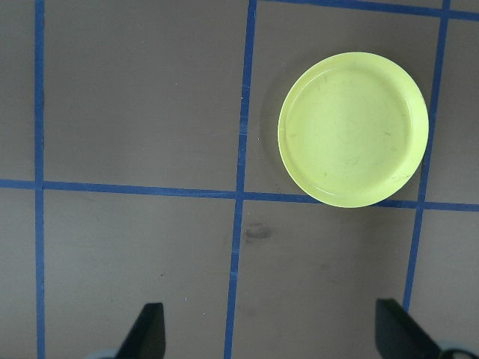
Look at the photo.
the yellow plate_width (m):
0.183
